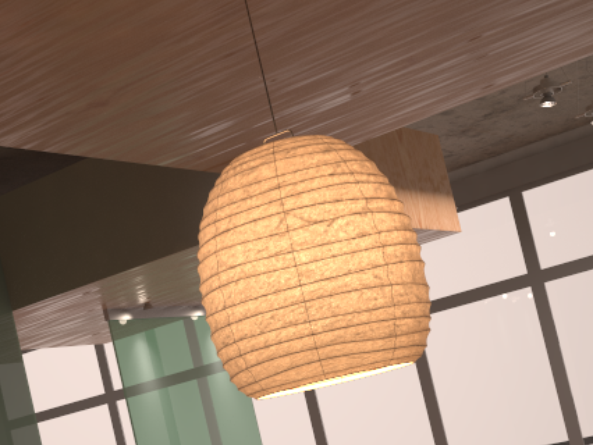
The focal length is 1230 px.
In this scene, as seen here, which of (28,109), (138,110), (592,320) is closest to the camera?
(28,109)

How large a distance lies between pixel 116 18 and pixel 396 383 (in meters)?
7.04

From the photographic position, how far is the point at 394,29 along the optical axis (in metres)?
3.84

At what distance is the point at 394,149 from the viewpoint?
6.72 m

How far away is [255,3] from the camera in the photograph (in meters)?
3.30

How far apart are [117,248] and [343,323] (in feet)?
12.3

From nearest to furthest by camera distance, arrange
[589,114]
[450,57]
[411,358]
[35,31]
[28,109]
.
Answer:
[411,358] < [35,31] < [28,109] < [450,57] < [589,114]

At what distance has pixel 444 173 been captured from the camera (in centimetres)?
726

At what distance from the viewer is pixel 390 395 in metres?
9.86

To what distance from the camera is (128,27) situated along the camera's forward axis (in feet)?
10.6

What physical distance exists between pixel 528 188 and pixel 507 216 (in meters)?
0.25

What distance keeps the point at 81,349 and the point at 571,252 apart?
4601mm

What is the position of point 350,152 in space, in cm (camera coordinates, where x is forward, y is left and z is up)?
(226, -9, 12)

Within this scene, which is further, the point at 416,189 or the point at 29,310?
the point at 416,189

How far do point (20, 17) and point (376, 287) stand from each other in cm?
129

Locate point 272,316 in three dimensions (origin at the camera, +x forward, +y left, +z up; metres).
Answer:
(2.12, 0.04, -0.16)

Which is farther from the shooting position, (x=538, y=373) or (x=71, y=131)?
(x=538, y=373)

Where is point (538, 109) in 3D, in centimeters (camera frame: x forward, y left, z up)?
(833, -153, 70)

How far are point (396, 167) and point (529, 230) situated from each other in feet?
9.82

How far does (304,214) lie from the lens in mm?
2141

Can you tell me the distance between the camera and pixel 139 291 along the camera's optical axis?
254 inches

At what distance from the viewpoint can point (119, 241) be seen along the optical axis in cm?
575

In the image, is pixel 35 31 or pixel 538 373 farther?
pixel 538 373
